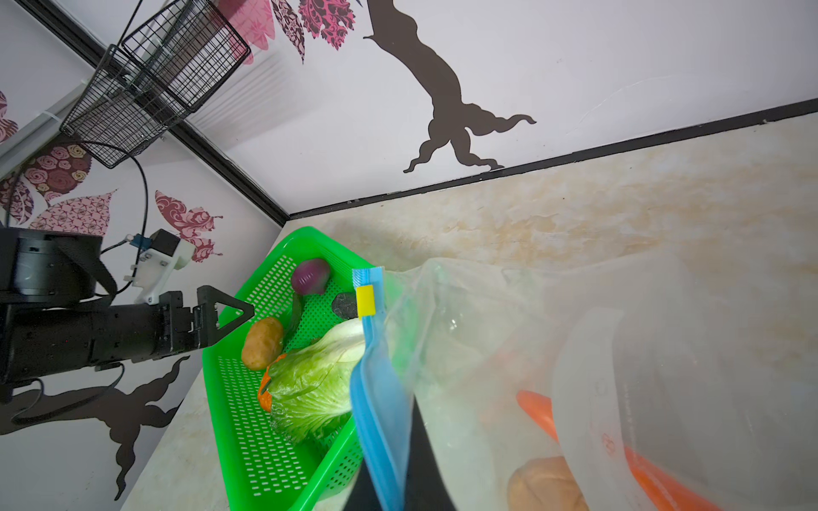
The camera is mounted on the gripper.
<question>To grasp the purple onion near (311, 275), what opening width is needed? Tell me briefly.</question>
<answer>Something like 6.5 centimetres.</answer>
<question>Find the distance between the tan potato near (265, 336) and the camera. Tell me briefly.</question>
<answer>Roughly 48.2 centimetres.</answer>
<question>How far does the purple onion near (311, 275) lie from the point of view of this shot? Tell me briefly.</question>
<answer>I'd estimate 50.3 centimetres.</answer>
